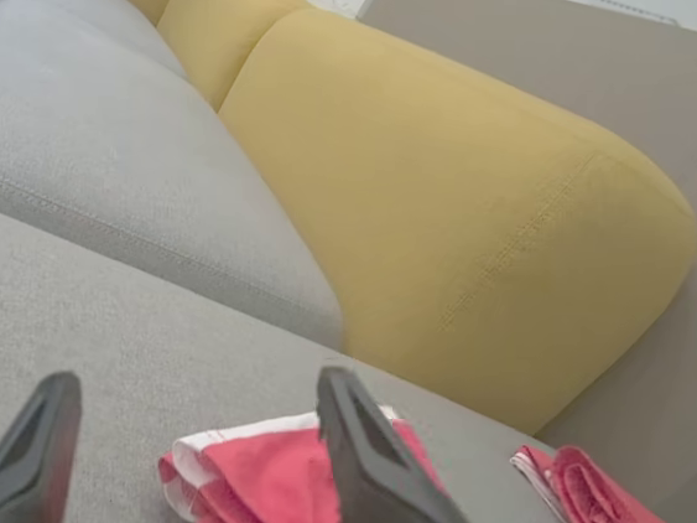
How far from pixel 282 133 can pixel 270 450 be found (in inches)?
42.78

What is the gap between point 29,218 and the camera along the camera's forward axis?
552 millimetres

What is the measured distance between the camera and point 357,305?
0.88m

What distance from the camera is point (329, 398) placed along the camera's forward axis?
98 mm

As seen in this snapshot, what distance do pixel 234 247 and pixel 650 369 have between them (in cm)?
58.0

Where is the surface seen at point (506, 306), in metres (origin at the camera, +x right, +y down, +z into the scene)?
(0.181, 0.056, 0.779)

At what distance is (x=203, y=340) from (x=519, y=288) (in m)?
0.47

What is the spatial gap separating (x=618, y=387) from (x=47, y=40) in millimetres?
1033

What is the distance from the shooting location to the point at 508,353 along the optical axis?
812mm

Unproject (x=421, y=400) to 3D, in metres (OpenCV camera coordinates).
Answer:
(0.065, 0.128, 0.575)

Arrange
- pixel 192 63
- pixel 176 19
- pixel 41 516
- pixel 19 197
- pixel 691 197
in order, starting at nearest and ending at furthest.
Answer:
pixel 41 516 < pixel 19 197 < pixel 691 197 < pixel 192 63 < pixel 176 19

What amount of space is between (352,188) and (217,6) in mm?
1278

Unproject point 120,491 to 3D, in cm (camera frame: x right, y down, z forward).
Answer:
(-9.5, 9.8, 23.8)

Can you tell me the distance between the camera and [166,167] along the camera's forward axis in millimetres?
750

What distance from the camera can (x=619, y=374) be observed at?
3.033 feet

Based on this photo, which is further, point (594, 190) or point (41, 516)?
point (594, 190)

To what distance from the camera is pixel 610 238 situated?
2.563 feet

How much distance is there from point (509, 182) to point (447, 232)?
0.09 m

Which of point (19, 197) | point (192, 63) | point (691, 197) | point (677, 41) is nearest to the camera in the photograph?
point (19, 197)

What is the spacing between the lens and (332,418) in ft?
0.32

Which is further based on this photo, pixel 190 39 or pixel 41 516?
pixel 190 39

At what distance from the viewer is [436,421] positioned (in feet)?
1.78

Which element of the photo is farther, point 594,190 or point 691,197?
point 691,197
